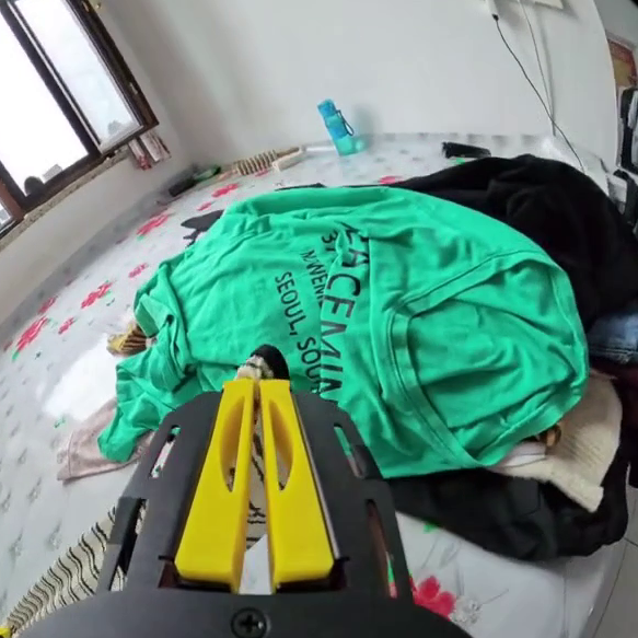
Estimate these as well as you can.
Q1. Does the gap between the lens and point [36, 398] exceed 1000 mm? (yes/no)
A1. no

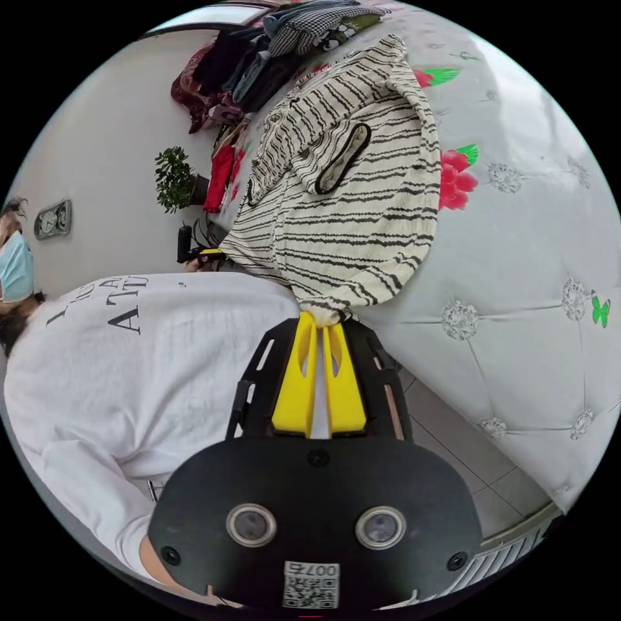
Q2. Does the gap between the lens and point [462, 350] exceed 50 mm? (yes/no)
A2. yes

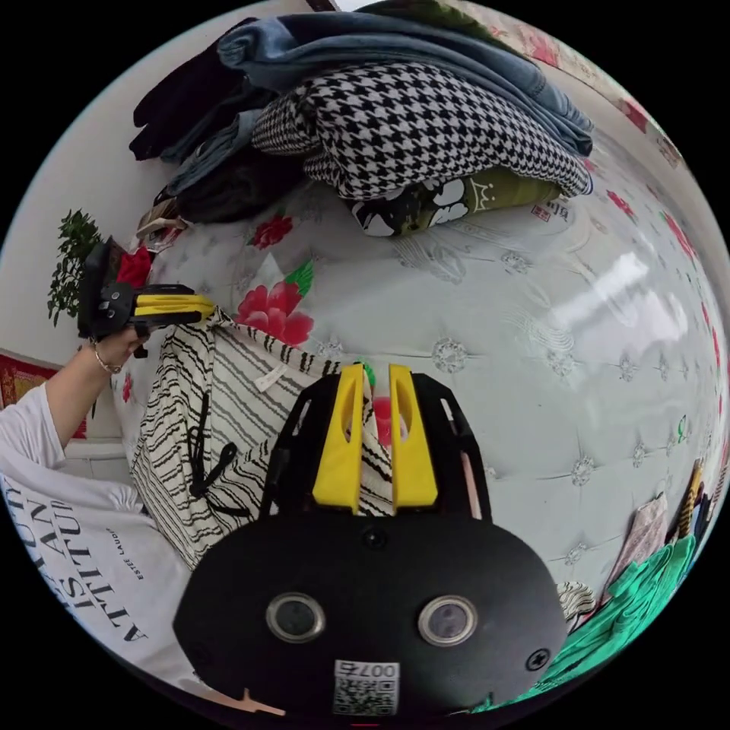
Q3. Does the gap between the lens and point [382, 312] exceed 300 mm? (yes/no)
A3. no

